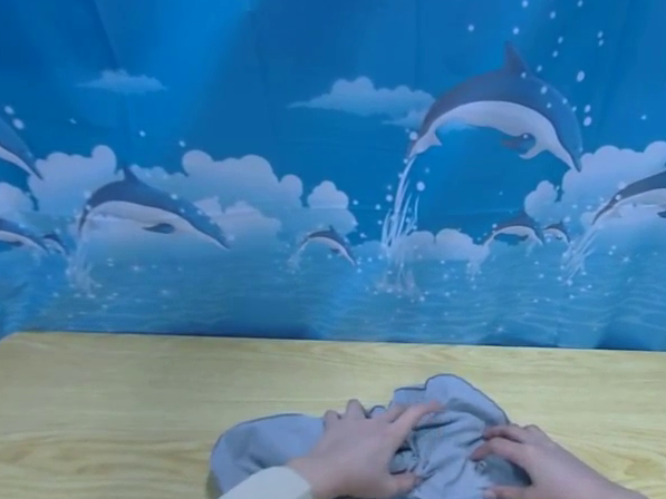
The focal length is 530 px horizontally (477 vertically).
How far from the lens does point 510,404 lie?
0.60 meters

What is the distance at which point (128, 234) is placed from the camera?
0.62 meters

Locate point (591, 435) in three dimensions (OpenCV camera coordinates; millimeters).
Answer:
(288, 233, 545)

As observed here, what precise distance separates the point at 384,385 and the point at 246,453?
0.18 m

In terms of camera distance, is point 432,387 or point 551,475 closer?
point 551,475

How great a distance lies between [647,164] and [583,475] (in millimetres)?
361

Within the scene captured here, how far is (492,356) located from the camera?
66.8 centimetres

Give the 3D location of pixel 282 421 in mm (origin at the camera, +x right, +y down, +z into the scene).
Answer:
(-48, 190, 537)

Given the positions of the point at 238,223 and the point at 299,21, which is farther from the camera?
the point at 238,223

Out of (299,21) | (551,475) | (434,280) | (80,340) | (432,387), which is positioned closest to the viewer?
(551,475)

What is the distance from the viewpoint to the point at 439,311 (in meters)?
0.66

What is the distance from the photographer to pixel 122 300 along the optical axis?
2.283ft

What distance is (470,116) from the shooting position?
51.1cm

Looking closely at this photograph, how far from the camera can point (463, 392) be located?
55.8 cm

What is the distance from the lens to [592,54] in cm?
48.2

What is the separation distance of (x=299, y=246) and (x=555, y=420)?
37.5 centimetres

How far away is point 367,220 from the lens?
60.9 cm

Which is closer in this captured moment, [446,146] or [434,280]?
[446,146]

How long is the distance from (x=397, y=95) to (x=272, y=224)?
21.3 centimetres

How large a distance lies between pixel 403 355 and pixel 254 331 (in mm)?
199

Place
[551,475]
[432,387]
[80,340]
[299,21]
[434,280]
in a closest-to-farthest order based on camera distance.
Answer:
[551,475], [299,21], [432,387], [434,280], [80,340]

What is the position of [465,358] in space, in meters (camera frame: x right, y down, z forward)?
(0.173, 0.160, 0.671)

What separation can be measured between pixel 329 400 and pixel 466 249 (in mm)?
247
